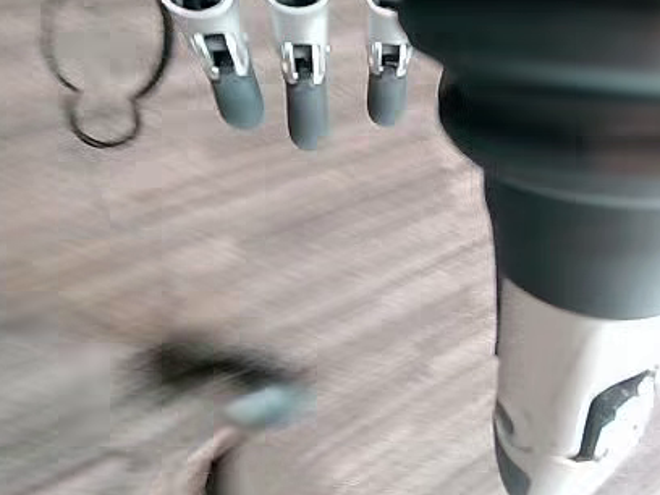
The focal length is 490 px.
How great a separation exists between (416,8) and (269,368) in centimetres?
61.7

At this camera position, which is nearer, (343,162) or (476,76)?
(476,76)

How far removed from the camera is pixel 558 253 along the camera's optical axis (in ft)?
0.220

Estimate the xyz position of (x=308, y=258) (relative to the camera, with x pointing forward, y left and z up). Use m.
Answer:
(0.656, 0.027, -0.013)

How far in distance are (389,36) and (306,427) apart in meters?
0.607

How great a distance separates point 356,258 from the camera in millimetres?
684

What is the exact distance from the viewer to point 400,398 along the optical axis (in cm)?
72.6

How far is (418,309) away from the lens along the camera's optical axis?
2.384 ft

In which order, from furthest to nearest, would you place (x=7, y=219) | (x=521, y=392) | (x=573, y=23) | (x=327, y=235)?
(x=327, y=235), (x=7, y=219), (x=521, y=392), (x=573, y=23)

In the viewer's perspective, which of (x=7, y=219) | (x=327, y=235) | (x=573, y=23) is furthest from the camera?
(x=327, y=235)

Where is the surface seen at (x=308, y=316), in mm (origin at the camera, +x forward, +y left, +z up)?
(660, 27, -90)

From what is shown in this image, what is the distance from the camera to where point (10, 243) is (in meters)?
0.538

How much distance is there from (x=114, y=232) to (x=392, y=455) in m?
0.487

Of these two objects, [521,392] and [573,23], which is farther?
[521,392]

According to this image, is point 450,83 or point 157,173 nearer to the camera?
point 450,83

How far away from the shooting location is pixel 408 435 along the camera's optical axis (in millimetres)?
736

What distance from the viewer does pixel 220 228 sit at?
0.608 m

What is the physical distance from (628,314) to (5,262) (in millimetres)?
599

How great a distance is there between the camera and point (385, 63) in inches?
6.28

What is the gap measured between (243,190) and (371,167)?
0.182 metres

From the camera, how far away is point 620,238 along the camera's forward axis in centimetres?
6.1

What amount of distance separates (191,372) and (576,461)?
22.15 inches

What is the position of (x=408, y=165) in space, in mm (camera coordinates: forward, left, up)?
(705, -116, 121)
